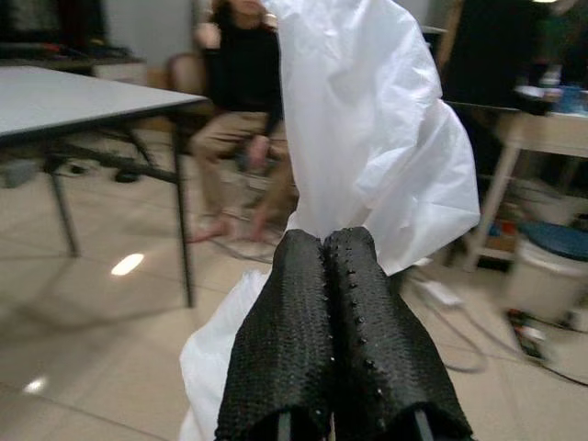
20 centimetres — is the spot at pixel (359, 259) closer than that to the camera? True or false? true
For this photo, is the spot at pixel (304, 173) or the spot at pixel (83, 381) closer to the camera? The spot at pixel (304, 173) is closer to the camera.
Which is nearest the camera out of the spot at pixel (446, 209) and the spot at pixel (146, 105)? That's the spot at pixel (446, 209).
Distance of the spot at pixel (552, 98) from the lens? Estimated at 131.9 centimetres.
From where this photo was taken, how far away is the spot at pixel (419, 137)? 11.3 centimetres.
